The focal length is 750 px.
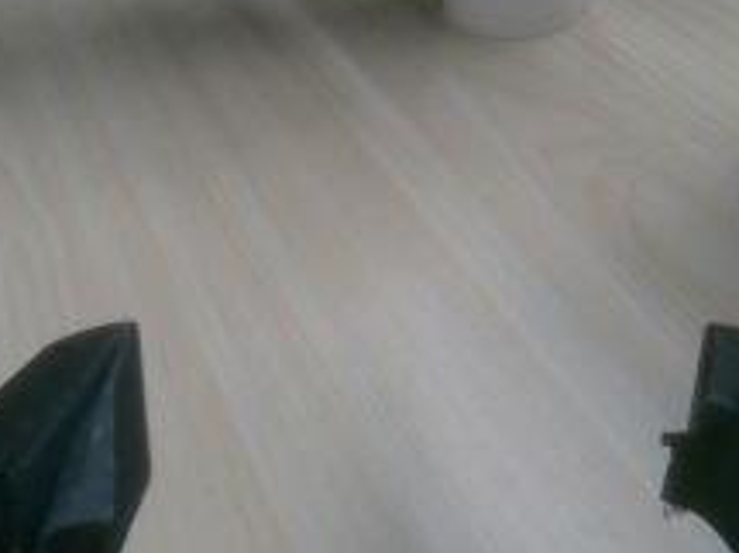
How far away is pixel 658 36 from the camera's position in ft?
1.00

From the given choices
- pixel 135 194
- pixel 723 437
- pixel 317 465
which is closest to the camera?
pixel 723 437

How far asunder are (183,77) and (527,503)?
0.22 meters

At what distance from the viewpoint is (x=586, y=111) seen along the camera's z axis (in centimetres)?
27.6

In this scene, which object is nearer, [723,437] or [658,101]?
[723,437]

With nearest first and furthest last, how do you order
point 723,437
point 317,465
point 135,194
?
point 723,437 → point 317,465 → point 135,194

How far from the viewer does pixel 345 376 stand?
0.20 m

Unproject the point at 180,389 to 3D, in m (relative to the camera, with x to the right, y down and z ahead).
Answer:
(-0.053, 0.032, 0.205)

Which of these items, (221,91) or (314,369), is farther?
(221,91)

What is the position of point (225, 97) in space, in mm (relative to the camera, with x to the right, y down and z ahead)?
(-58, -71, 298)

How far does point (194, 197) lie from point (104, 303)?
0.169 ft

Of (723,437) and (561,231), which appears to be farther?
(561,231)

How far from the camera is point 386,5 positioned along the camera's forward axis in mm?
336

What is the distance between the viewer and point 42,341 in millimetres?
219

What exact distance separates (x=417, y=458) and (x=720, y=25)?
0.753 ft

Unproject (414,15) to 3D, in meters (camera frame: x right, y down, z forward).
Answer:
(0.019, -0.113, 0.329)

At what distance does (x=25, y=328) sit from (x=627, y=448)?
0.572ft

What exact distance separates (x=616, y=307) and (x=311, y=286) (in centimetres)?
8.9

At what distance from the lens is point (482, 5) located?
1.002 ft

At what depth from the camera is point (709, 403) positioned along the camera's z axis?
0.299 feet

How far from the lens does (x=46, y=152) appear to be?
11.11 inches

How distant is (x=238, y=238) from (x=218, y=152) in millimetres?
46

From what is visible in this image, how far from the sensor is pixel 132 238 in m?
0.25
